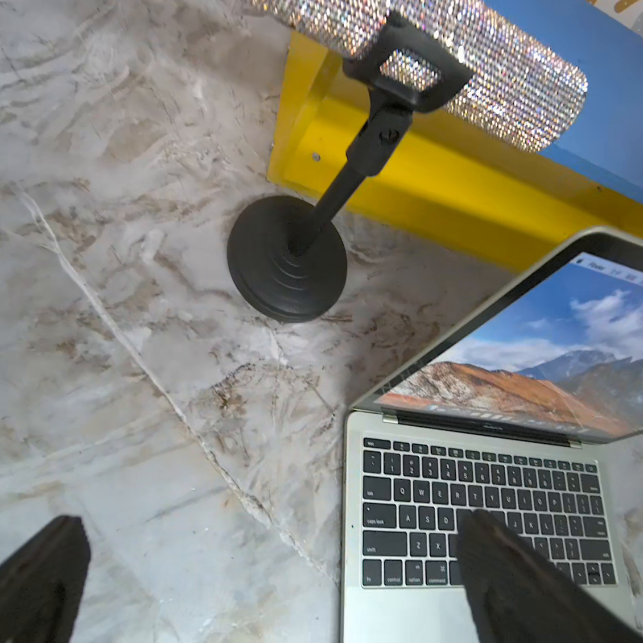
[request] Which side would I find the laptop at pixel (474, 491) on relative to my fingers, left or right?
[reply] right
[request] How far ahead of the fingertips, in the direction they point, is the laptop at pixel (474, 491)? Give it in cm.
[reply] 18
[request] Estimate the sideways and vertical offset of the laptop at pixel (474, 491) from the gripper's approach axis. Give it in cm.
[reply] right by 18, then down by 20
